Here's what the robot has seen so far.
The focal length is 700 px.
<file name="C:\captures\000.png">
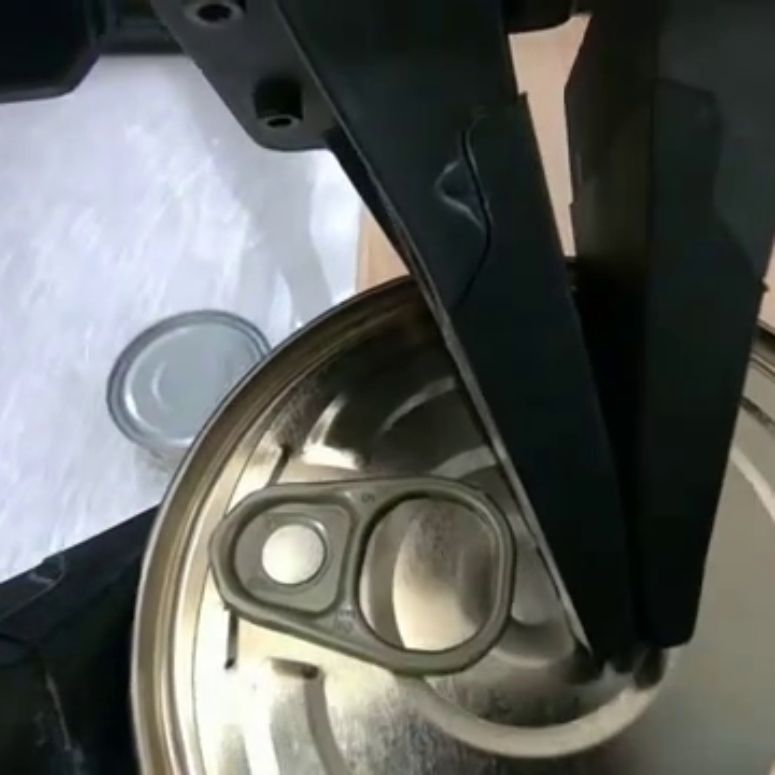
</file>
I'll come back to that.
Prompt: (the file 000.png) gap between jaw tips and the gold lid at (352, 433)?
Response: approx. 31 mm

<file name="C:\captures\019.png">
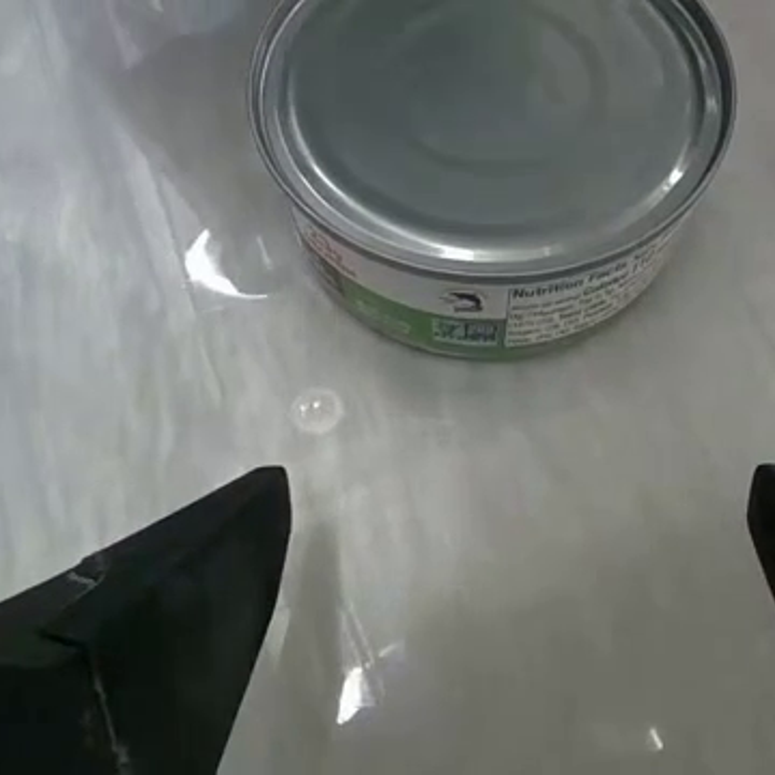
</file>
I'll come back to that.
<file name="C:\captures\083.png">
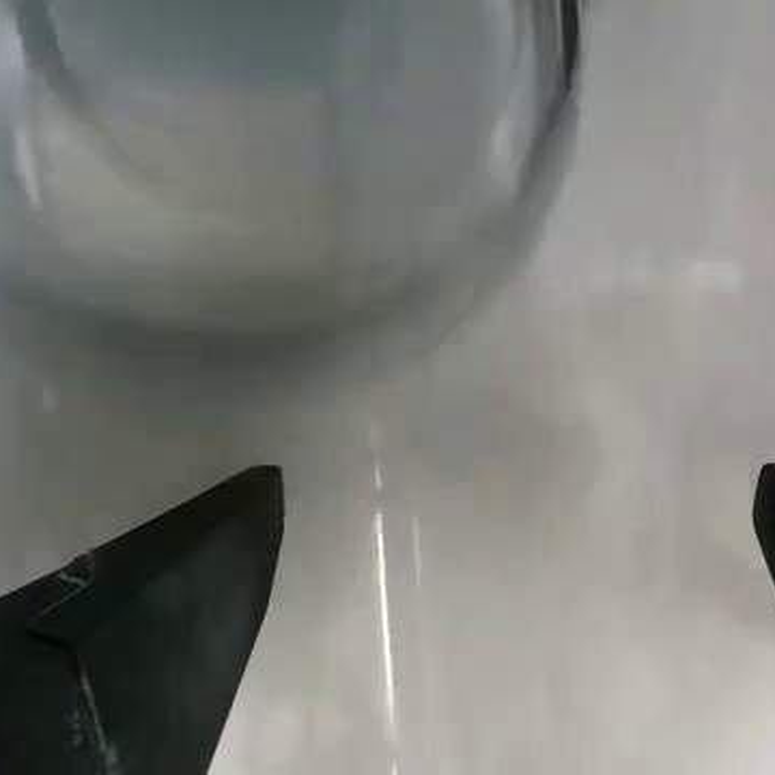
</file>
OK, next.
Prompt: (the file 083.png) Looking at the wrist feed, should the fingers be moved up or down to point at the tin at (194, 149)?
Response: up

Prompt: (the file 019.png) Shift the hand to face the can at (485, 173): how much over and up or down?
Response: left: 8 mm, up: 48 mm

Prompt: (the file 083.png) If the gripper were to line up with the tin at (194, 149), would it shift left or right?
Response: left

